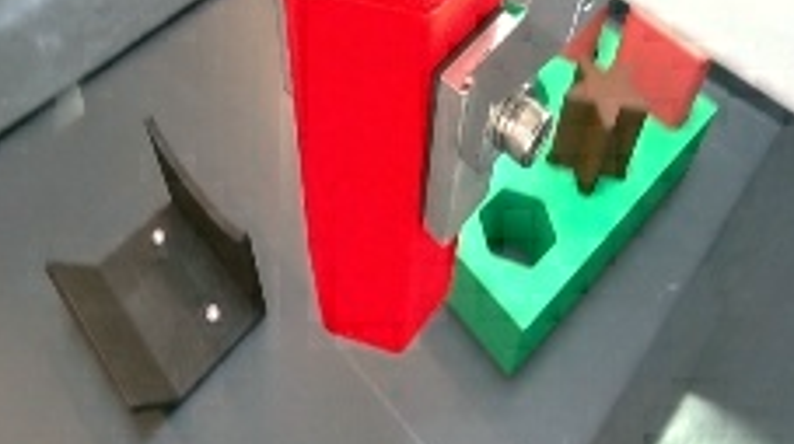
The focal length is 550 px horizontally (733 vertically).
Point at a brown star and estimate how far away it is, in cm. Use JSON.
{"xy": [603, 120], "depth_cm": 34.7}
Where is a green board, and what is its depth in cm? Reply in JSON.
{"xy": [515, 291], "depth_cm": 35.0}
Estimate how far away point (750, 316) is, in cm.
33.5
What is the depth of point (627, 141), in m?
0.37
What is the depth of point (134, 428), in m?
0.37
